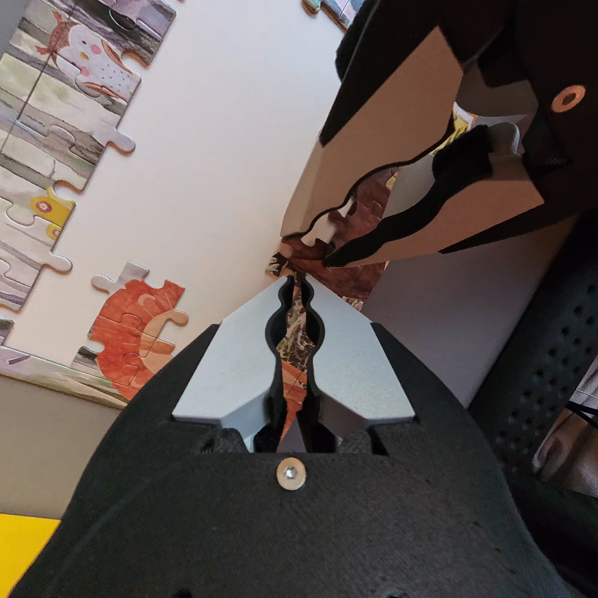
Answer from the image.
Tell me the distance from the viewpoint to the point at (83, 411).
145 mm.
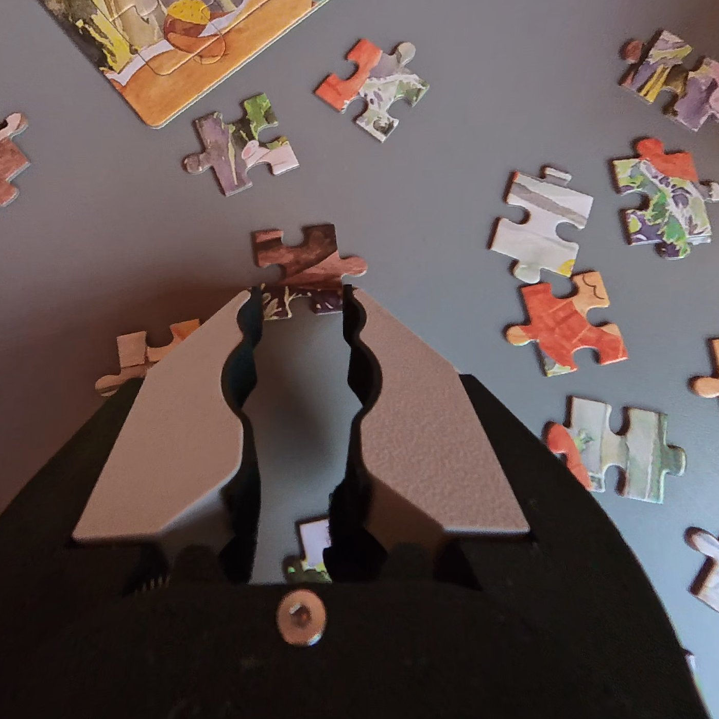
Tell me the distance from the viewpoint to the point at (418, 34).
165 mm.
